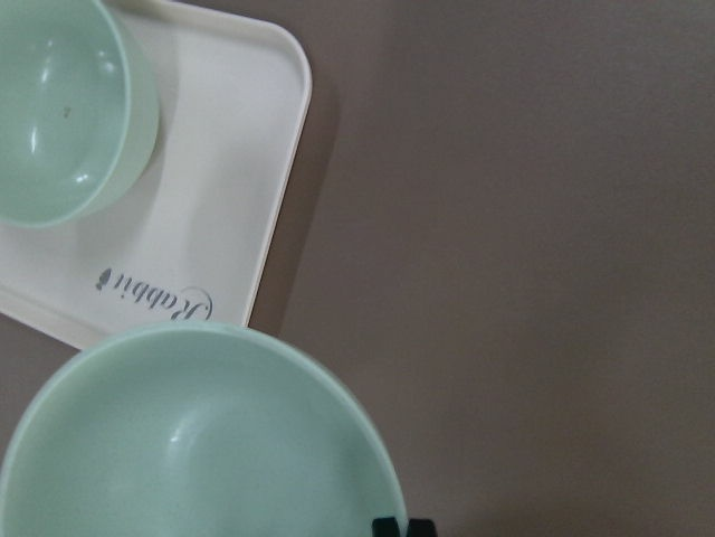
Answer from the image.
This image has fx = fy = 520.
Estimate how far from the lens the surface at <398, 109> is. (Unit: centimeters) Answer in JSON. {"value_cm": 27.8}
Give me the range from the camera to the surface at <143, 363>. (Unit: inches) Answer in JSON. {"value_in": 7.4}
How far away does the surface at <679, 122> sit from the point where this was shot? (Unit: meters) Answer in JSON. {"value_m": 0.240}
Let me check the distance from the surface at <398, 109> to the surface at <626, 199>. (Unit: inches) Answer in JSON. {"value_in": 4.9}
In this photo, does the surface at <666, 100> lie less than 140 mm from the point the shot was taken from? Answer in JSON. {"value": false}
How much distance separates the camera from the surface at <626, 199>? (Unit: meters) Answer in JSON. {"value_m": 0.248}
